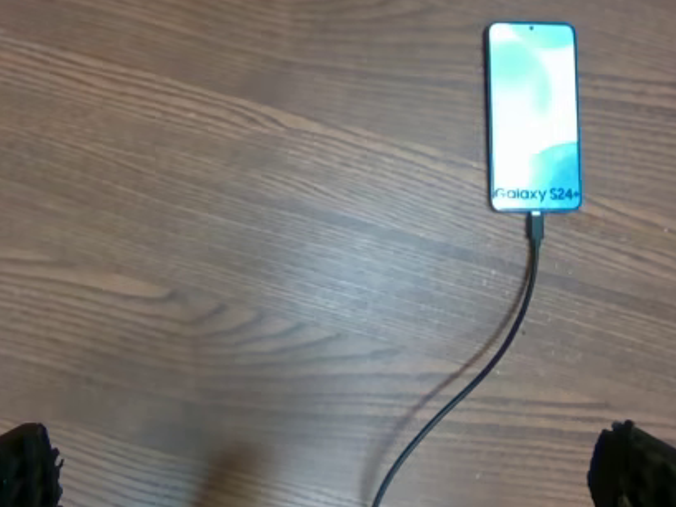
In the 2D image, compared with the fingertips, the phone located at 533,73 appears higher.
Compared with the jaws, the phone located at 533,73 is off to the right.
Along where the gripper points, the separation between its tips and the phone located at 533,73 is 39.0 cm.
